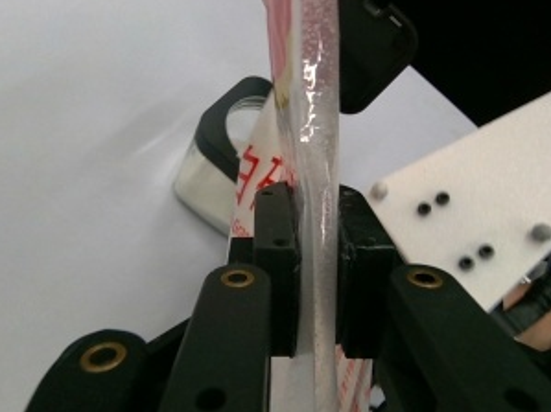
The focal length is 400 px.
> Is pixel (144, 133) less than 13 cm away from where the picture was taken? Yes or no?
no
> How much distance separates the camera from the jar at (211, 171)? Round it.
25 cm
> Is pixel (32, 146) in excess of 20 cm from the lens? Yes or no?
yes
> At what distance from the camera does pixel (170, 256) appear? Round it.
28 cm
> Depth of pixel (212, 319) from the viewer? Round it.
6 cm
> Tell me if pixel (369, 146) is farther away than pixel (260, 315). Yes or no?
yes
